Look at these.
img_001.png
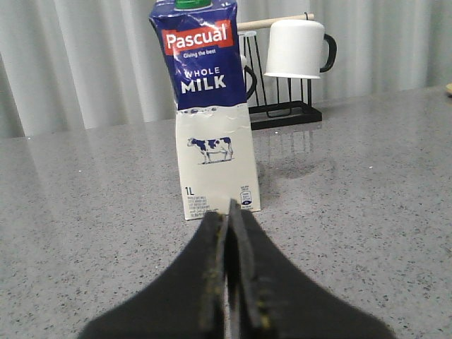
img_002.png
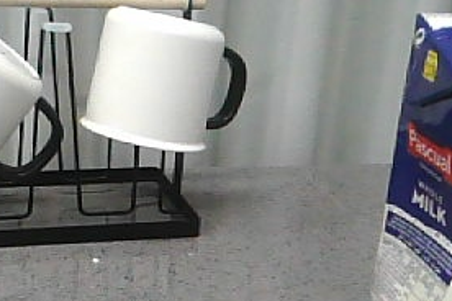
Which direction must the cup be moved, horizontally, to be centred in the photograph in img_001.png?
left
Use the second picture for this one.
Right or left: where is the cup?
left
